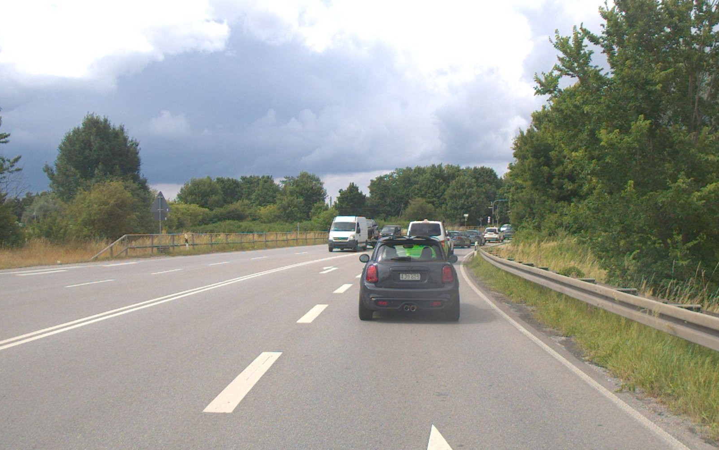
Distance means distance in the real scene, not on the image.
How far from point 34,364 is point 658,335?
6.89 meters

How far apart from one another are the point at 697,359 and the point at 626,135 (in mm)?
9366

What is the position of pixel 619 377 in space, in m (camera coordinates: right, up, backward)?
(2.74, -1.53, -7.54)

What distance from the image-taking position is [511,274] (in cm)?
1961

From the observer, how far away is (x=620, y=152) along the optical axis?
14131mm

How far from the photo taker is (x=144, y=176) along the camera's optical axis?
262 ft

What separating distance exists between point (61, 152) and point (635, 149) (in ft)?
234

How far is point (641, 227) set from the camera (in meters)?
15.5

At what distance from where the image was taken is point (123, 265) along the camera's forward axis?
3078cm

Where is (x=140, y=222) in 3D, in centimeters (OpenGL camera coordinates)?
(-1602, 21, -5310)

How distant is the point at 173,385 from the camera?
7124 mm

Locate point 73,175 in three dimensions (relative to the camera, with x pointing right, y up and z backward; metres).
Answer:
(-28.58, 4.71, -72.69)

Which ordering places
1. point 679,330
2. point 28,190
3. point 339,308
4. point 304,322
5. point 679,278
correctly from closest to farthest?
point 679,330 → point 304,322 → point 339,308 → point 679,278 → point 28,190

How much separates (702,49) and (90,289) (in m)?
15.4

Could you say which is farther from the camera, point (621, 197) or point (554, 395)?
point (621, 197)

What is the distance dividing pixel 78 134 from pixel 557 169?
51699mm

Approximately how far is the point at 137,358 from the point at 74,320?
421 cm

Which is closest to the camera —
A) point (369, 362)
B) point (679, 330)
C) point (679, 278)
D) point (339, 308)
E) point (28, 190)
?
point (679, 330)

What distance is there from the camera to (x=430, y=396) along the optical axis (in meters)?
6.73

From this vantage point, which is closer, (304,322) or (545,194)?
(304,322)

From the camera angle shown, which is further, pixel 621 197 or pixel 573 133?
pixel 573 133

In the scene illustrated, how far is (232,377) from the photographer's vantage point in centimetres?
750

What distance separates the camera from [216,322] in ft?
39.4
